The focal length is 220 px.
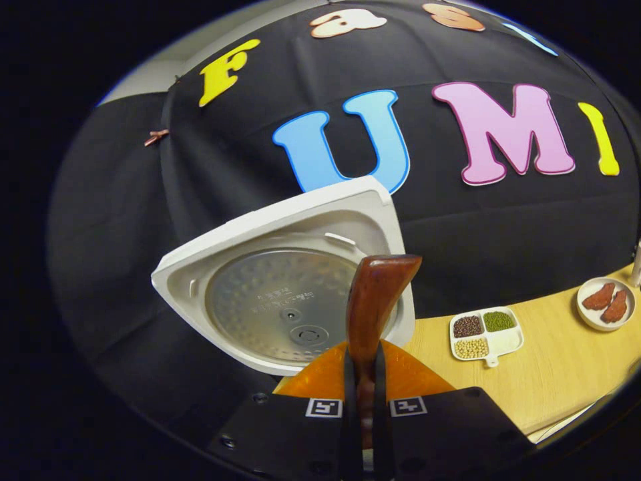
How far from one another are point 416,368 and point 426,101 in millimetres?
537

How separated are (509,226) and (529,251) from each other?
11.0cm

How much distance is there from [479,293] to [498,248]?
0.510 ft

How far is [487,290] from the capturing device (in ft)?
1.407

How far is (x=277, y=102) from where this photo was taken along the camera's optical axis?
1.459 ft

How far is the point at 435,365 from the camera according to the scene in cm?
30.4

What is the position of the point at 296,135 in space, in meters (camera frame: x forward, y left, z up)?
(0.460, 0.071, 0.285)

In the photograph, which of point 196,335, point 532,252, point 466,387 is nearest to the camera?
point 466,387

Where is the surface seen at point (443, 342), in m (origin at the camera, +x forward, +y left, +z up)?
(0.351, -0.252, -0.251)

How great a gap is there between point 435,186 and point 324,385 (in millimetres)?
464

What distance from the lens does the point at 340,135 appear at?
44.0 centimetres

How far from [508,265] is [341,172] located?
50.3cm

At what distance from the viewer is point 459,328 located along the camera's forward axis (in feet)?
1.173

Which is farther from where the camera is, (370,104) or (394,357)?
(370,104)

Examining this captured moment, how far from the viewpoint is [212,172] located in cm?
51.8

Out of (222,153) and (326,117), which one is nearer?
(326,117)

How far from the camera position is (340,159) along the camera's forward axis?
458 mm

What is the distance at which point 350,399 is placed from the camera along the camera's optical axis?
2.67 inches

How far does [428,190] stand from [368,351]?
16.79 inches

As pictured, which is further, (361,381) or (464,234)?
(464,234)

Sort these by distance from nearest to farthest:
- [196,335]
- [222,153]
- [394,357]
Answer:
1. [394,357]
2. [222,153]
3. [196,335]

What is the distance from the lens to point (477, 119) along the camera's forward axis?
0.305 m

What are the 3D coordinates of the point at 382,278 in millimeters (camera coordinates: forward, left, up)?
(87, -26, -18)
